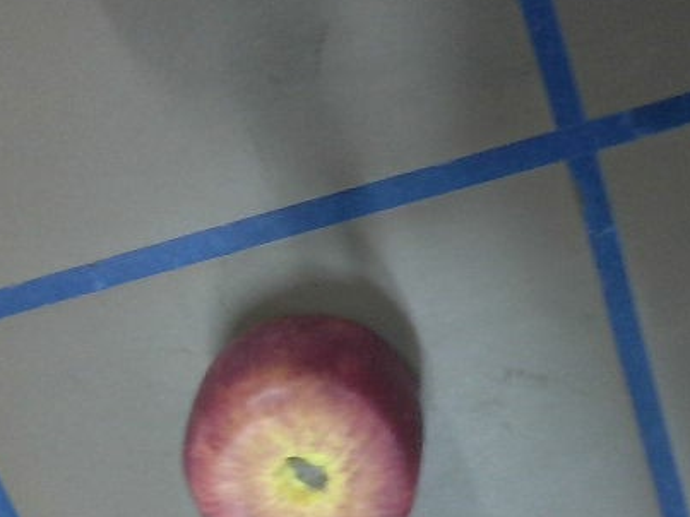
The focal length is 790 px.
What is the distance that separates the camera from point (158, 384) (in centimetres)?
28.2

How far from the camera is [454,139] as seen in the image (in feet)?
0.82

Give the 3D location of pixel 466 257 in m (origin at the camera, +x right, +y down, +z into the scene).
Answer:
(0.040, 0.000, 0.260)

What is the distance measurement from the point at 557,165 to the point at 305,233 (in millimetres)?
85

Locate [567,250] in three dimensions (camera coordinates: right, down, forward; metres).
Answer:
(0.073, -0.003, 0.256)

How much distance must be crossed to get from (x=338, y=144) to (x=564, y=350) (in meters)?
0.10

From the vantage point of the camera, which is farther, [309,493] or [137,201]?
[137,201]

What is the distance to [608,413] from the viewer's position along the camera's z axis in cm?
26.9

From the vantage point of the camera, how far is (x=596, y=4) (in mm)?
238

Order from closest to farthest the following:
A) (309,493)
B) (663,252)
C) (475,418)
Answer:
(309,493), (663,252), (475,418)

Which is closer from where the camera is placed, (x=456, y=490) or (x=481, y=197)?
(x=481, y=197)

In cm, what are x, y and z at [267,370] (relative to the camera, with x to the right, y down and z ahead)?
(-2.2, 3.3, 23.2)

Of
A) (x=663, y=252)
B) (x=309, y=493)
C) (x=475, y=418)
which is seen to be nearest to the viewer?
(x=309, y=493)

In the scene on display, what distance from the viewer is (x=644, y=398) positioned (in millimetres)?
266

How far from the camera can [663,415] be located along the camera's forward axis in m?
0.27

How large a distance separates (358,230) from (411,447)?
72 millimetres

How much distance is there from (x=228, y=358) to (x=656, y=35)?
16.4 cm

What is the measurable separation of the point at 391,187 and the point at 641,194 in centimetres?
8.1

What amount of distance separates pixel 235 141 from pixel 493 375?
116mm

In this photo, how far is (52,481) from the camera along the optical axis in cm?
29.5

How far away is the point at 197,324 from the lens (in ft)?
0.90

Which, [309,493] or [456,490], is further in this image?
[456,490]

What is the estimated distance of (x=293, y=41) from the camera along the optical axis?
25.0cm
